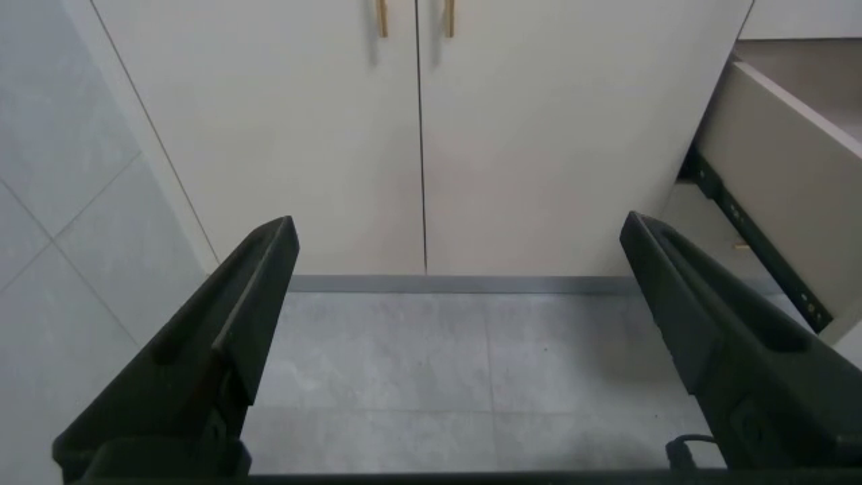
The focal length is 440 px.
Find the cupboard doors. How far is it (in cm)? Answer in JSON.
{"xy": [539, 121], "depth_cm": 65.4}
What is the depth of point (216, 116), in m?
0.656
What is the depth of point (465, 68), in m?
0.601
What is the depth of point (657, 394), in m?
0.817
